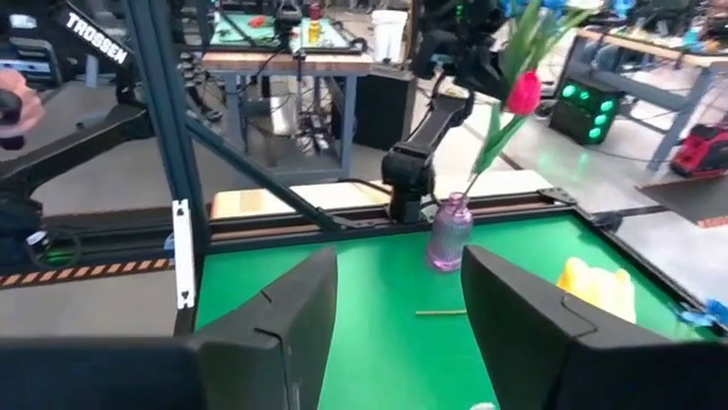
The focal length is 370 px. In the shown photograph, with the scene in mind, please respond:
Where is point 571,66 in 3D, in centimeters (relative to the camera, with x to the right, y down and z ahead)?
(202.9, -132.3, 354.2)

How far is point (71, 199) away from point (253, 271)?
6.825 ft

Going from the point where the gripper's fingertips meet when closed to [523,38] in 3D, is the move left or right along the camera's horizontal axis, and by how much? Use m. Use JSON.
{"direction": "right", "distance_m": 0.187}

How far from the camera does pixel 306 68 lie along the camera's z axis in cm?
173.5

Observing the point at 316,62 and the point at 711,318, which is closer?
the point at 711,318

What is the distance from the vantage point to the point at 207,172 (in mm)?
2335

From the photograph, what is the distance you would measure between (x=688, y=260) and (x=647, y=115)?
1.855m

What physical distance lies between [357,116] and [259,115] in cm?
75.1

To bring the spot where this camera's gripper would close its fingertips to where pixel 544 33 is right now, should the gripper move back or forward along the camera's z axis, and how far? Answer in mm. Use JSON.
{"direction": "forward", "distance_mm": 320}

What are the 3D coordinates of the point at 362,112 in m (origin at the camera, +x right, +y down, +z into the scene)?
(-0.004, -0.684, 2.778)

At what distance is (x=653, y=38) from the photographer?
3.030 m

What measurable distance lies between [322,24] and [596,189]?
2226 millimetres

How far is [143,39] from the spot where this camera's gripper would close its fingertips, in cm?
45.1

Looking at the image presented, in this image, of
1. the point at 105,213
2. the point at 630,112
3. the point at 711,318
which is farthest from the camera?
the point at 630,112

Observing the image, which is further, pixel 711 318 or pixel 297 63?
pixel 297 63

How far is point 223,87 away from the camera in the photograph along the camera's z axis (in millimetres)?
1853

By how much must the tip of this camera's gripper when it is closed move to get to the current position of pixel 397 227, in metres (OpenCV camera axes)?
(0.053, 0.026, 0.562)

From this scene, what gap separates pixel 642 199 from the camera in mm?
2564

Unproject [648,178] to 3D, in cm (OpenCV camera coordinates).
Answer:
(224.4, -19.3, 285.4)

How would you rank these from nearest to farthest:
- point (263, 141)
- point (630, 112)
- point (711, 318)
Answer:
point (711, 318), point (263, 141), point (630, 112)

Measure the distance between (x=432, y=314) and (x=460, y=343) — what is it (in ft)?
0.179

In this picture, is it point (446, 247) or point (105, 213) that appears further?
point (105, 213)

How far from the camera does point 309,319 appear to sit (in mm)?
75

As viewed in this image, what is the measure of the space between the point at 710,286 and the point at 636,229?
477mm

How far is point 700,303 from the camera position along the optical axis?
1.861ft

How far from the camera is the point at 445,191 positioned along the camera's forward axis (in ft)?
2.670

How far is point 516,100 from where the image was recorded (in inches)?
18.78
